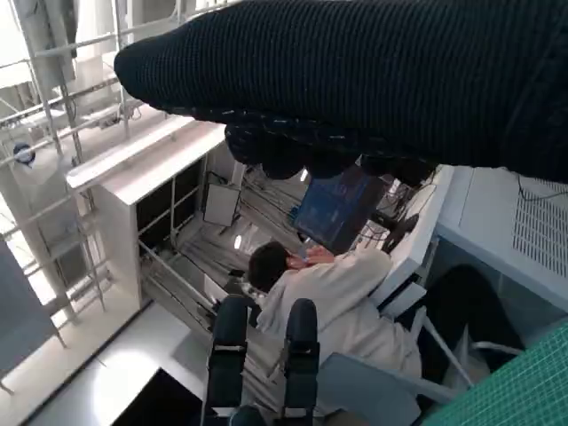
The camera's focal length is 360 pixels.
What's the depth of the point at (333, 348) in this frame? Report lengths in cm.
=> approx. 86.8 cm
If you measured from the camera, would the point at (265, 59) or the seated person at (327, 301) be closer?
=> the point at (265, 59)
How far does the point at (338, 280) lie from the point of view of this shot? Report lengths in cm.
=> approx. 92.5 cm
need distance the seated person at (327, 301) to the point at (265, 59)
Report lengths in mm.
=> approx. 900 mm
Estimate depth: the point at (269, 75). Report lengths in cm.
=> approx. 6.5 cm
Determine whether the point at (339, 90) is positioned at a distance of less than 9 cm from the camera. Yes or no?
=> yes
